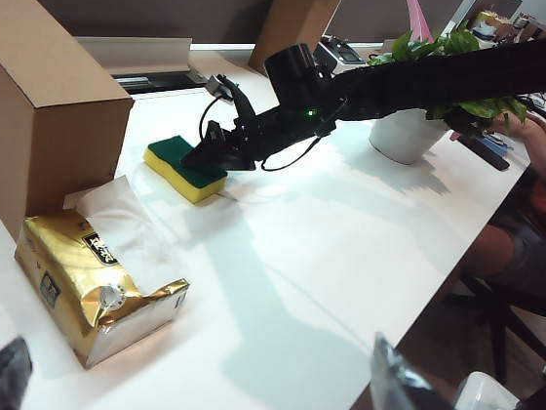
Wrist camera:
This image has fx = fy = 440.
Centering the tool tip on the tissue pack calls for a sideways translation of 117mm left.
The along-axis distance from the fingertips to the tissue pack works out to 208mm.
